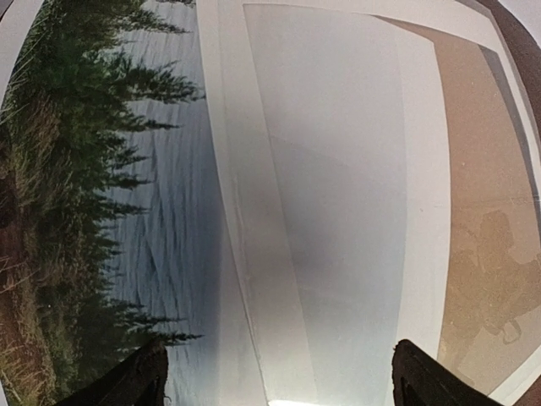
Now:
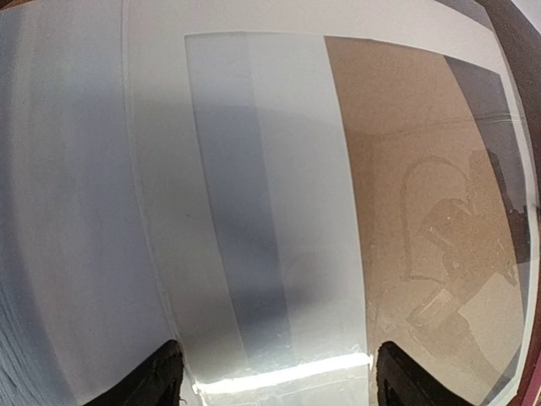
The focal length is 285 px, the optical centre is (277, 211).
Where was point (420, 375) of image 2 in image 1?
on the gripper
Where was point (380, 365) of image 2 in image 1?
on the gripper
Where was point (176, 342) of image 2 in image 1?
on the gripper
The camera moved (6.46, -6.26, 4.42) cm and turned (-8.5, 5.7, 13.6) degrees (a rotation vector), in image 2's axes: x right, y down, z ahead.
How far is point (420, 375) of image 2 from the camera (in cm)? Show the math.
In image 1: it moves with the camera, so can't triangulate
Estimated depth ≈ 6.6 cm
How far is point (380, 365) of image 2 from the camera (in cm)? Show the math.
In image 1: it moves with the camera, so can't triangulate
Estimated depth ≈ 8.9 cm
